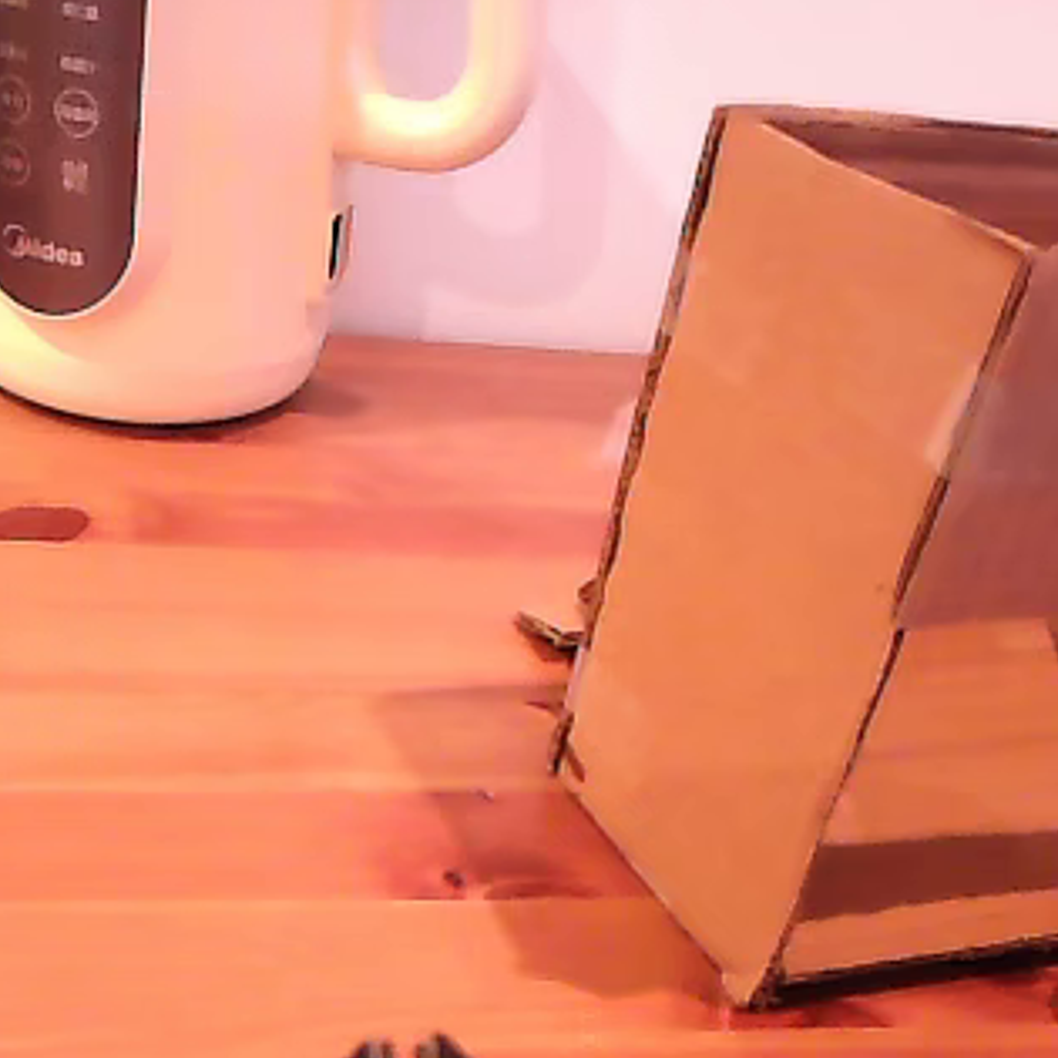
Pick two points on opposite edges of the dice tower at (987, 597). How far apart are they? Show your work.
Actual size: about 18.7 cm
Edges: (958, 959), (1026, 133)
Apparent size = sqrt((1026 - 958)^2 + (959 - 133)^2) = 829 px
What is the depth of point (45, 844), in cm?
35.6
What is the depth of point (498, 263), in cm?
70.6
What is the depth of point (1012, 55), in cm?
67.8
